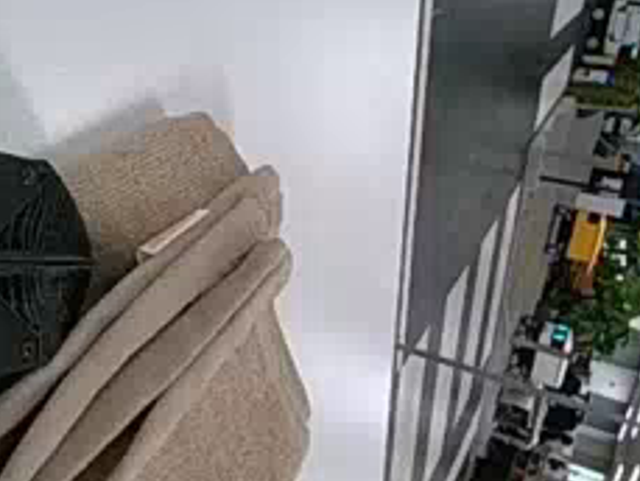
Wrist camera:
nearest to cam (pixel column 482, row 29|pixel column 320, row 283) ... pixel column 320, row 283
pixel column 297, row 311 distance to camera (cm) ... 40.0
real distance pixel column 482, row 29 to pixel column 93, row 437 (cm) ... 413.2
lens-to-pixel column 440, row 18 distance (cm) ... 318.5
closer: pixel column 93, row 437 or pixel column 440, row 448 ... pixel column 93, row 437
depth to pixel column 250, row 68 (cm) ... 29.6
